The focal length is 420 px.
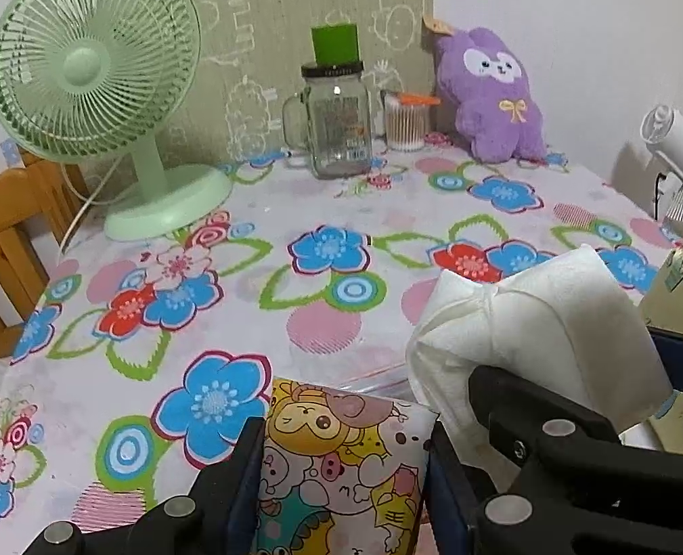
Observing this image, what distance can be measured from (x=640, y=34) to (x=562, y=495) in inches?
36.22

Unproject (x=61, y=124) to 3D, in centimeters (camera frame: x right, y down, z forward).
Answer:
(-25.7, -14.9, 30.5)

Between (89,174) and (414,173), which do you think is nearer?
(414,173)

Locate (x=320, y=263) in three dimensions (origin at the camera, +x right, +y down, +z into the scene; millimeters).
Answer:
(-18, -12, 360)

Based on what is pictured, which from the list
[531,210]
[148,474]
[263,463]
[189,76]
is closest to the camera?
[263,463]

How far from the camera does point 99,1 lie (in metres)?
0.25

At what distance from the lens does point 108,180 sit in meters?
0.56

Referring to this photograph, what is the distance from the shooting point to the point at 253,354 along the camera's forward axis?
282 mm

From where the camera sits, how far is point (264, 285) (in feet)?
1.13

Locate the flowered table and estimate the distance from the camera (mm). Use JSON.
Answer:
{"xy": [269, 255], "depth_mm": 378}

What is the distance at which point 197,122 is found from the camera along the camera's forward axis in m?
0.55

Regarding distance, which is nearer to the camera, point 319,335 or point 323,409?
point 323,409

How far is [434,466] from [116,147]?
40.6 cm

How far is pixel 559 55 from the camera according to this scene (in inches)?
23.07

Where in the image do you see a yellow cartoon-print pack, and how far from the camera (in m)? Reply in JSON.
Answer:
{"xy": [337, 499], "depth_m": 0.092}

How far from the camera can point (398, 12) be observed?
516 mm

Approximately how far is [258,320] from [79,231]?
1.151 ft

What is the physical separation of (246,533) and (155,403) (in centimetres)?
20.4

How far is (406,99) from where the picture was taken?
19.92 inches
